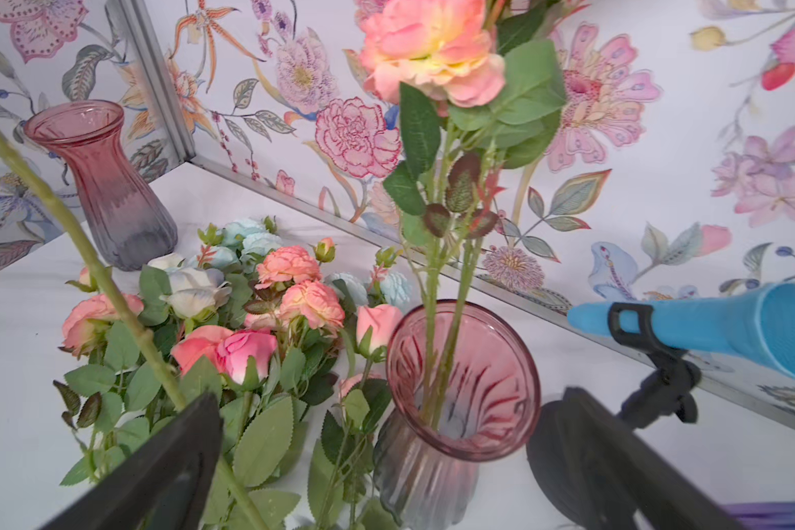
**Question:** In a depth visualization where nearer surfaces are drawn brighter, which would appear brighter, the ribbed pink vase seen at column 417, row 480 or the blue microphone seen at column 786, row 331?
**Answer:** the blue microphone

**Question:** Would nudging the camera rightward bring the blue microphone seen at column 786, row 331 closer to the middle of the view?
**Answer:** yes

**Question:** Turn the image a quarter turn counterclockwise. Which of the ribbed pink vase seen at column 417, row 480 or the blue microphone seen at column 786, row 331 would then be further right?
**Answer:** the ribbed pink vase

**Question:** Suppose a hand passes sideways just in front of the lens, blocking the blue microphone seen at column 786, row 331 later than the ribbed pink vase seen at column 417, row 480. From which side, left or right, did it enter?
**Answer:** left

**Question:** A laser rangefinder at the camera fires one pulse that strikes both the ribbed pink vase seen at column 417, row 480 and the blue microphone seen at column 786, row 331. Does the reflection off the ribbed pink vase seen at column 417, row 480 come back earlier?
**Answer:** no

